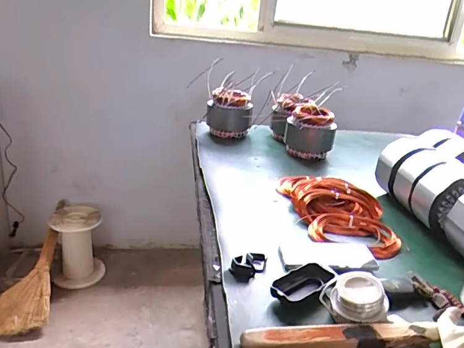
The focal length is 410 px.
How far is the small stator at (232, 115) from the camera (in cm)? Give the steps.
Endpoints: (224, 87), (224, 138)
True size ≈ 17.2 cm
Size in the image = 138 - 87 = 51 px
Depth = focal length * true size / size in the image = 410 * 17.2 / 51 = 138.3 cm
